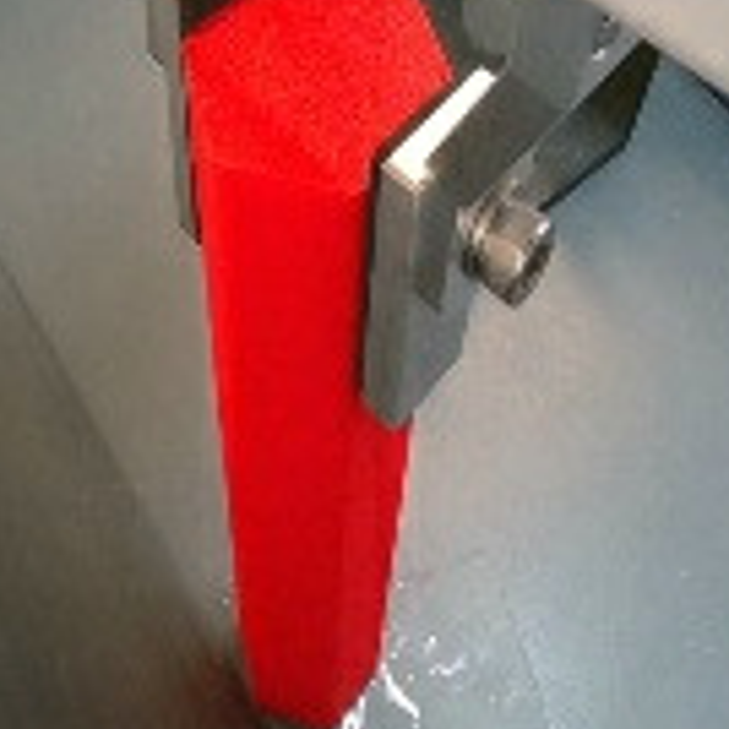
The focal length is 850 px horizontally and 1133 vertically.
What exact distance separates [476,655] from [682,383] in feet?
0.357

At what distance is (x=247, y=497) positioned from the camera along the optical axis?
165 mm

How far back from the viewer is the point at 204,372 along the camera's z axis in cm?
28.1

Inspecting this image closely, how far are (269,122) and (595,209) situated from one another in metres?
0.232

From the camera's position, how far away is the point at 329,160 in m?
0.121

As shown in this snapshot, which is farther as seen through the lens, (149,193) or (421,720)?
(149,193)

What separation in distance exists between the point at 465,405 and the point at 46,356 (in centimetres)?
13.8

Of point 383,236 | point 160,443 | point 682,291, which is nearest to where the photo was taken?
point 383,236

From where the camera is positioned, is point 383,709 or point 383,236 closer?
point 383,236

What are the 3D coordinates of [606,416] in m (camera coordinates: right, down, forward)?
(0.080, 0.013, 0.292)

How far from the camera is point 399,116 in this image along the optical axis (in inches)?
4.95

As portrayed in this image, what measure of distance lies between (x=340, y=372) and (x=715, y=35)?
7.7cm

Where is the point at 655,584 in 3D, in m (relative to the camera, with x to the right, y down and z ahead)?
(0.088, 0.051, 0.265)

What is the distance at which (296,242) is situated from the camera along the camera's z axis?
0.124 meters

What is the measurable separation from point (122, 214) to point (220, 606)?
0.123 m

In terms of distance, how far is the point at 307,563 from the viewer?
17.7 cm

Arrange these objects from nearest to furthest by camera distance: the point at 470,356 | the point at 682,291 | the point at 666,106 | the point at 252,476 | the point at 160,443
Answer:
1. the point at 252,476
2. the point at 160,443
3. the point at 470,356
4. the point at 682,291
5. the point at 666,106

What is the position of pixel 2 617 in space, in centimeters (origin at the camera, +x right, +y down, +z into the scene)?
(-8.1, 4.2, 18.0)

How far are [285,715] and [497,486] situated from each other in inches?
3.54

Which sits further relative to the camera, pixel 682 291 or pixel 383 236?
pixel 682 291

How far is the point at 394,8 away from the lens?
14.0 centimetres

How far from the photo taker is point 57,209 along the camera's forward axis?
0.305 m

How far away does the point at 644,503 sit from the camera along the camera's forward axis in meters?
0.278
